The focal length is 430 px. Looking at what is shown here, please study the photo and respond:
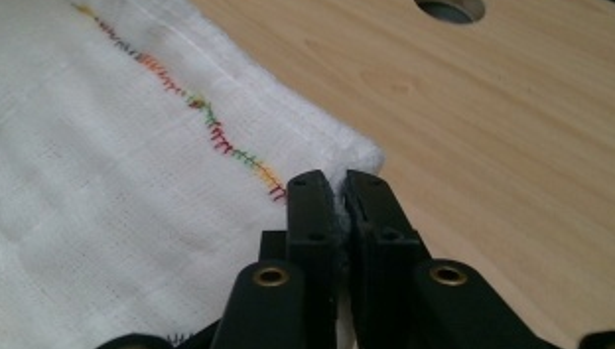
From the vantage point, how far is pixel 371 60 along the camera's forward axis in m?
0.250

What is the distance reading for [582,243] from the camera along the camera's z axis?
19.5 centimetres

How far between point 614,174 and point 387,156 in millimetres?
118

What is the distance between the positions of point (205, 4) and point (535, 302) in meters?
0.238

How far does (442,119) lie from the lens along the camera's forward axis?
229 mm

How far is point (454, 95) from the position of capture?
24.1 centimetres

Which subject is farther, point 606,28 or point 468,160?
point 606,28

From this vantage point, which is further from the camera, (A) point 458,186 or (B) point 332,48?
(B) point 332,48

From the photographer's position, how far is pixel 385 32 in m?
0.266

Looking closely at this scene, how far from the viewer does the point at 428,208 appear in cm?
19.7

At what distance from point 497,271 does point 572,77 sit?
149 mm

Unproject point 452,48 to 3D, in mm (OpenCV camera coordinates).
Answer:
(89, -77, 264)

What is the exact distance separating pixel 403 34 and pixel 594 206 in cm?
14.2

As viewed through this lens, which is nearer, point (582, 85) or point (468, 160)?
point (468, 160)

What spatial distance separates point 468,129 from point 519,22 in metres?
0.113

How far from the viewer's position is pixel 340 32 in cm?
26.1

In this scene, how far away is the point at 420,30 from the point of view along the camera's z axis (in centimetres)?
27.1

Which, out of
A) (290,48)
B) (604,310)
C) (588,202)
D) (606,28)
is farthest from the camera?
(606,28)

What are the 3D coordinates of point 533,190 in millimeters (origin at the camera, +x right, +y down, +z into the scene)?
(109, 8, 209)

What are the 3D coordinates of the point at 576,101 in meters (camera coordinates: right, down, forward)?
(0.155, -0.042, 0.249)

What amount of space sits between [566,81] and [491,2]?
79mm

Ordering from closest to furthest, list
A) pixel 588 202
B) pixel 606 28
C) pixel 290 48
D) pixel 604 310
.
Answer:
pixel 604 310
pixel 588 202
pixel 290 48
pixel 606 28

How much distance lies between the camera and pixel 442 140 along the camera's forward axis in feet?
0.724
